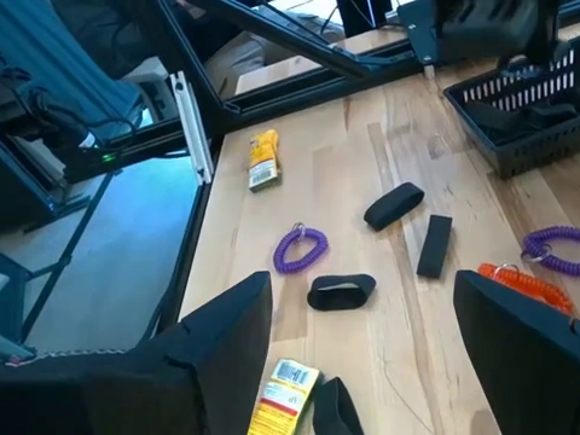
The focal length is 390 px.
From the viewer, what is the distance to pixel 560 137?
29.8 centimetres

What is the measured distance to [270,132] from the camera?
0.53m

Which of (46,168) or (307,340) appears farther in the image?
(46,168)

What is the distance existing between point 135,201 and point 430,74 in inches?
77.74

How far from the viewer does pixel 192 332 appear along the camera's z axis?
71 mm

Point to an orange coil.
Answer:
[520, 280]

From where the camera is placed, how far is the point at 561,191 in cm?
31.1

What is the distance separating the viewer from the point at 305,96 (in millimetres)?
555

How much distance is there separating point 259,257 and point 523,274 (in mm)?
240

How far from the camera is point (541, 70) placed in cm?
36.5

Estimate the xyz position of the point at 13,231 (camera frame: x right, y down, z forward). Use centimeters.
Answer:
(-162.0, 8.2, 249.2)

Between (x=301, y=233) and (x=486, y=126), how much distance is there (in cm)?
20.9

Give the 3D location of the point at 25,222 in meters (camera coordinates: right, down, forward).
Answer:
(-1.534, 0.031, 2.461)

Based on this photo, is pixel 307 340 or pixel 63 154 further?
pixel 63 154

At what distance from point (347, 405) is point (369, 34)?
58.7 cm

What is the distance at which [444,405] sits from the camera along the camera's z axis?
0.803ft

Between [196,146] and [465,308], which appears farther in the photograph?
[196,146]

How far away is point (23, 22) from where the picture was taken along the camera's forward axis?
87.67 inches
